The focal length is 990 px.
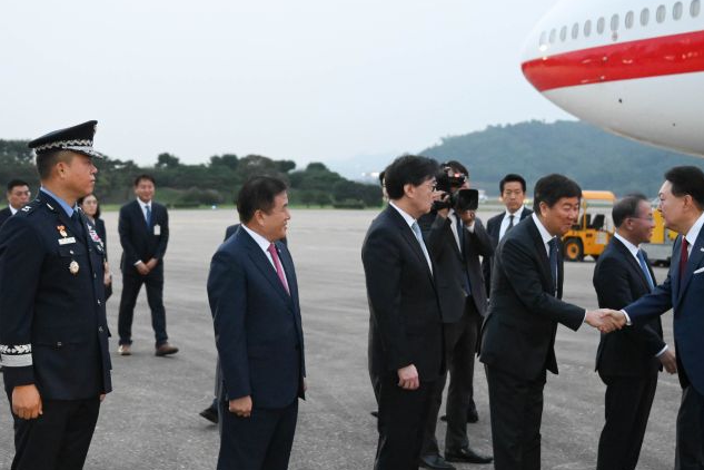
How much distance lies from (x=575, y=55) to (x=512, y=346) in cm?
1233

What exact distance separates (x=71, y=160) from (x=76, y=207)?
0.74ft

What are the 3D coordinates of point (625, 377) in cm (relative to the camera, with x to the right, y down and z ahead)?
(153, 79, 545)

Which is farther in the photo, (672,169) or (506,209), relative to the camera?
(506,209)

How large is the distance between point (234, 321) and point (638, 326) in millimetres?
2314

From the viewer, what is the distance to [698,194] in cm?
489

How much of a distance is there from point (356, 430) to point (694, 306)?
3.18 metres

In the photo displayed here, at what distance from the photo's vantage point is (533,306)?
16.7 ft

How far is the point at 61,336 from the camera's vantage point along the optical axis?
4.14 meters

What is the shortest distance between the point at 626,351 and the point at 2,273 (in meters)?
3.30

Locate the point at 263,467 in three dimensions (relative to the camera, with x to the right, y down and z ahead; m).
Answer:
(-0.41, 1.07, 4.60)

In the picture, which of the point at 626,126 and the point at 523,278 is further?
the point at 626,126

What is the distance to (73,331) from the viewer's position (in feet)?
13.7

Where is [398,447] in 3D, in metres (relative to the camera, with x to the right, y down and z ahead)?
(0.23, 1.01, 4.73)

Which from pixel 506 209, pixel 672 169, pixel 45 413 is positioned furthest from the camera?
pixel 506 209

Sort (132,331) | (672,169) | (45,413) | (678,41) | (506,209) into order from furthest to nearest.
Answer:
(678,41) > (132,331) > (506,209) > (672,169) > (45,413)

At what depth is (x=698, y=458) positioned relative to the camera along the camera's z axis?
5913 millimetres

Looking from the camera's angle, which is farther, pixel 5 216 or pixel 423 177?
pixel 5 216

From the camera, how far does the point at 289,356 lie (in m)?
4.48

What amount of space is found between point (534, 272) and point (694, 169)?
3.16 feet

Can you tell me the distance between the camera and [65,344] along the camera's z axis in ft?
13.6

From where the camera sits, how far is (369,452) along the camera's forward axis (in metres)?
6.69

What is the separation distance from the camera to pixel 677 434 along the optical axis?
596 cm
